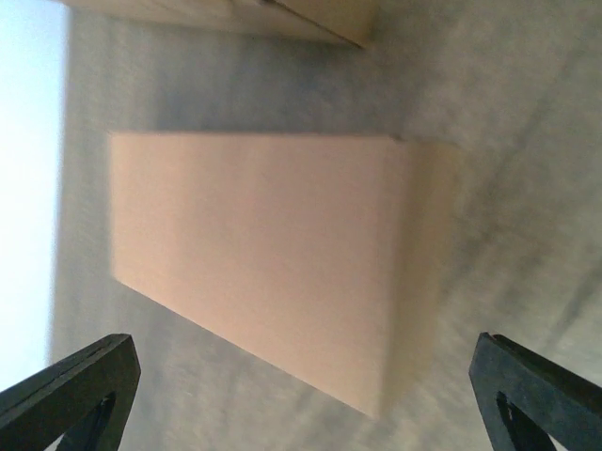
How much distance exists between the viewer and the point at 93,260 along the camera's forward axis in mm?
372

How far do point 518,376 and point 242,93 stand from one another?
190 millimetres

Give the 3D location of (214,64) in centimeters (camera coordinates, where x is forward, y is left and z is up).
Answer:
(22.3, 5.2, 9.9)

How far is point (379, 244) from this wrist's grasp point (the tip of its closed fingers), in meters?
0.040

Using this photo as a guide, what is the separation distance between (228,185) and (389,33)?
3.68 inches

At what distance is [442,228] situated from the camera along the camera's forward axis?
0.474 feet

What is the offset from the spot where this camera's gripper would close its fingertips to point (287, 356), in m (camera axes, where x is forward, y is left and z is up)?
(0.045, 0.006, -0.016)

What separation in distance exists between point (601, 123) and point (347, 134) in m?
0.094

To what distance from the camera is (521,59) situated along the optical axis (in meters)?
0.126

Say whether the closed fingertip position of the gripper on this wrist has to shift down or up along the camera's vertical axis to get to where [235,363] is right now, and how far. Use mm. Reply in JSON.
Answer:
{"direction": "down", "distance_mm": 58}

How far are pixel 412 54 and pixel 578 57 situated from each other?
0.056 metres

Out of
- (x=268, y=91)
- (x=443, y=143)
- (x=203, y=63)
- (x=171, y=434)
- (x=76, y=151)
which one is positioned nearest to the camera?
(x=443, y=143)

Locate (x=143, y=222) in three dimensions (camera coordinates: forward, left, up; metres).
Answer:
(0.196, 0.084, 0.002)

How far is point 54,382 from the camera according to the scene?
0.226 feet

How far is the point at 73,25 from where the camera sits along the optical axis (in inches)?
13.38

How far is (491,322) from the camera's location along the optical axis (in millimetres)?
142

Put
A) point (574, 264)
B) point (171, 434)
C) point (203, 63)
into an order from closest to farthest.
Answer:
point (574, 264)
point (203, 63)
point (171, 434)

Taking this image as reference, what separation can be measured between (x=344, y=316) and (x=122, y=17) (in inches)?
11.39

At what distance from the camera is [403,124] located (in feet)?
0.507

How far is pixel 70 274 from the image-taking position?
16.49 inches

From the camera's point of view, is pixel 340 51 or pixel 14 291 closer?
pixel 340 51

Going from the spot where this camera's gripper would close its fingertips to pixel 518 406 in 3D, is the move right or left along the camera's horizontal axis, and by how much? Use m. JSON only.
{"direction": "right", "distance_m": 0.048}

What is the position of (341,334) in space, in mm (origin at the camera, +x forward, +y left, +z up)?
(123, -14, -36)

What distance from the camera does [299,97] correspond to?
18.6 cm

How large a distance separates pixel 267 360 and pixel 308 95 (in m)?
0.126

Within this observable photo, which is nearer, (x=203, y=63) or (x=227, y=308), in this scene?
(x=227, y=308)

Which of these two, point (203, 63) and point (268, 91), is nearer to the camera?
point (268, 91)
